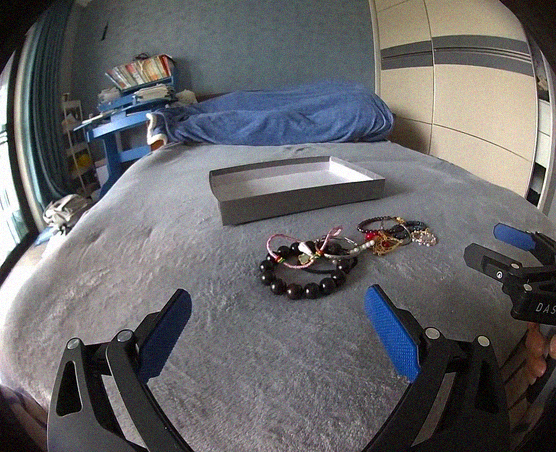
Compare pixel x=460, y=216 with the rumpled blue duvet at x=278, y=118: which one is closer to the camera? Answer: pixel x=460, y=216
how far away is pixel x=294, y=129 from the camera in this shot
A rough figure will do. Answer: approx. 1020 mm
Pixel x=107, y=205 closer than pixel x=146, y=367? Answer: nope
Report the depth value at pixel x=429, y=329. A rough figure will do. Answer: approx. 64 mm
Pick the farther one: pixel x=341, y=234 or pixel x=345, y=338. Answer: pixel x=341, y=234
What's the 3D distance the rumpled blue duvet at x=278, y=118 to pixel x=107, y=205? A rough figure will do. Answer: approx. 922 mm
